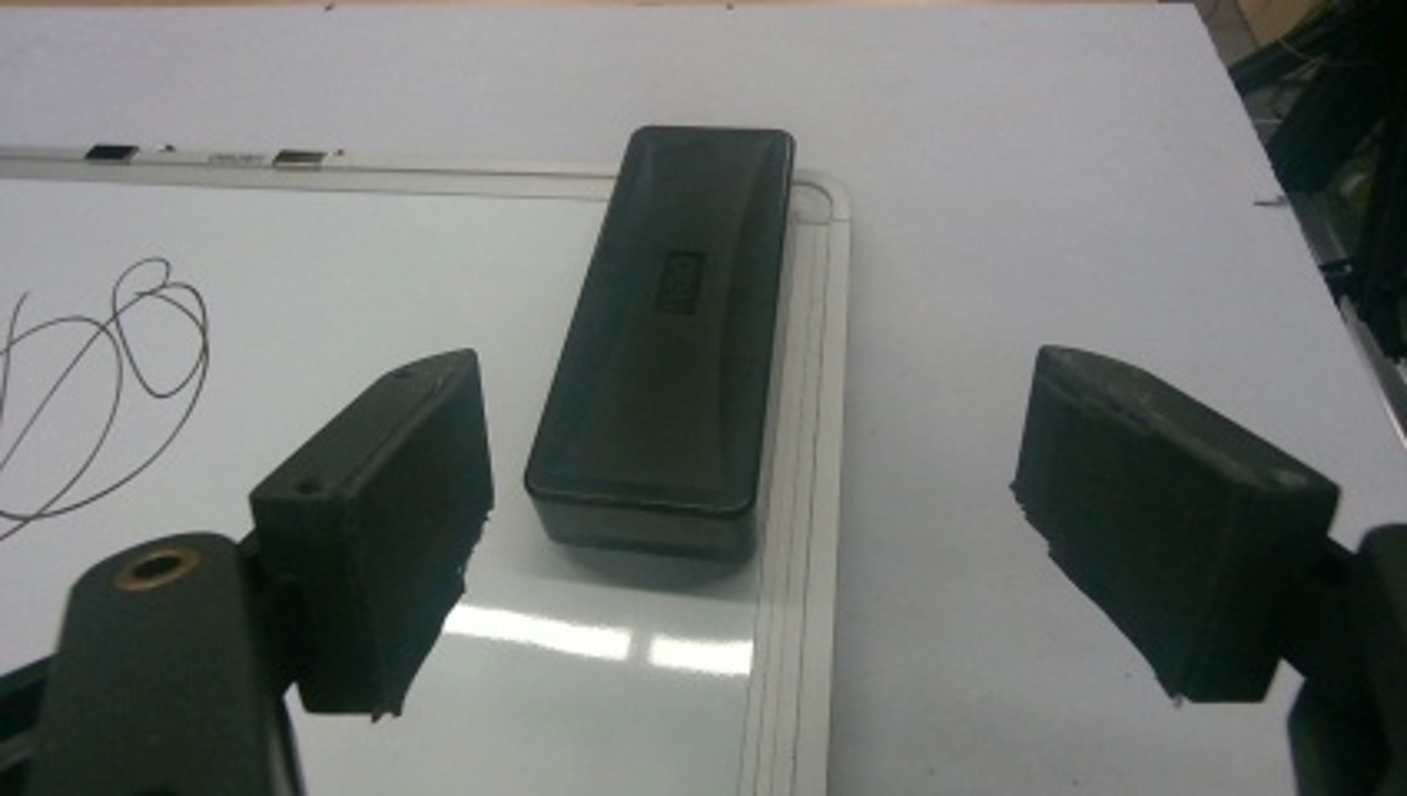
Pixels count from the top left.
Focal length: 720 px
[request] Determine the physical width of the black plastic eraser block at <642, 479>.
[reply] 5.0 cm.
[request] depth of the black plastic eraser block at <642, 479>
[reply] 15.2 cm.
